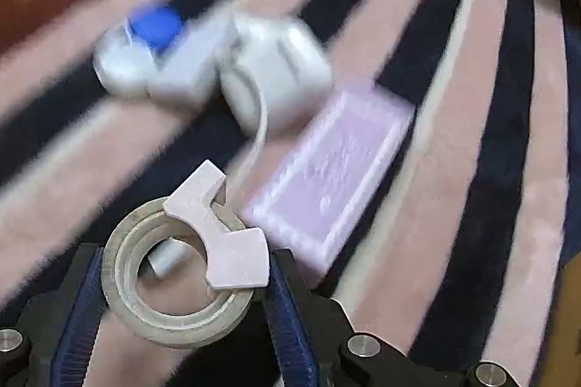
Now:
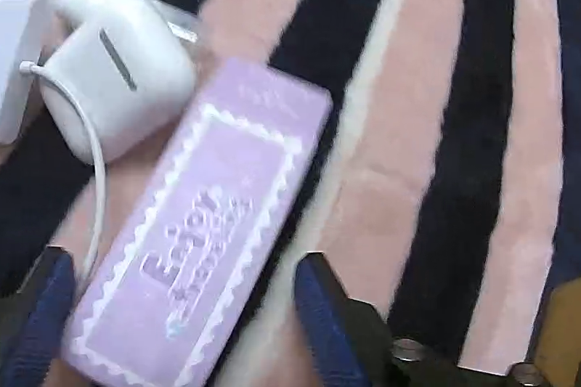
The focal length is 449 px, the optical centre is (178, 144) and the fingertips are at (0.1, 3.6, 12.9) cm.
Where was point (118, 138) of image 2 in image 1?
[279, 114]
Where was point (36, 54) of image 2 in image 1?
[226, 53]
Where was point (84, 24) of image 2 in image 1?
[260, 41]
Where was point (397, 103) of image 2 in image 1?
[452, 126]
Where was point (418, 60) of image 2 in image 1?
[466, 102]
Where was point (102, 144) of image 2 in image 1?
[268, 116]
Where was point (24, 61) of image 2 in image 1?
[217, 56]
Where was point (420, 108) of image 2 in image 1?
[467, 130]
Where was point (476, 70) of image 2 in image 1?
[505, 114]
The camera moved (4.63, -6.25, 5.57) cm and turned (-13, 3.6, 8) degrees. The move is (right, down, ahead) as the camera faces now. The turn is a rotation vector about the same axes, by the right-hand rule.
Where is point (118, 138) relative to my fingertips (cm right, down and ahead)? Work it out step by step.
In image 1: (279, 114)
Lens distortion: small
Without the rotation = (279, 114) rotated by (13, -3.6, -8) degrees = (241, -3)
Disparity in y = -3 - 138 = -141 px
Pixels from centre = -3 - 144 = -147 px
Depth = (focal length × move down - pixels from centre × move ahead) / disparity = (449 × (-6.25) - (-147) × 5.57) / (-141) = (-2806.25 - (-818.79)) / (-141) = -1987.46 / (-141) = 14.1 cm
Right of the camera = (x - centre x) × depth / focal length = (118 - 178) × 14.1 / 449 = -1.9 cm
Down from the camera = (y - centre y) × depth / focal length = (138 - 144) × 14.1 / 449 = -0.2 cm
From the fingertips = (right, down, depth) - fingertips = (-1.9, -0.2, 14.1) - (0.1, 3.6, 12.9) = (-2.0, -3.8, 1.2) cm
Between the fingers? no
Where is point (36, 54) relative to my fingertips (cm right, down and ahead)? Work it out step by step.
In image 1: (226, 53)
Lens distortion: small
Without the rotation = (226, 53) rotated by (13, -3.6, -8) degrees = (179, -64)
Disparity in x = 179 - 36 = 143 px
Pixels from centre = 179 - 178 = 1 px
Depth = (focal length × move right - pixels from centre × move ahead) / disparity = (449 × 4.63 - 1 × 5.57) / 143 = (2078.87 - 5.57) / 143 = 2073.3 / 143 = 14.5 cm
Right of the camera ≈ -4.8 cm
Down from the camera ≈ -3.1 cm
From the fingertips = (right, down, depth) - fingertips = (-4.8, -3.1, 14.5) - (0.1, 3.6, 12.9) = (-4.9, -6.7, 1.6) cm
Between the fingers? no
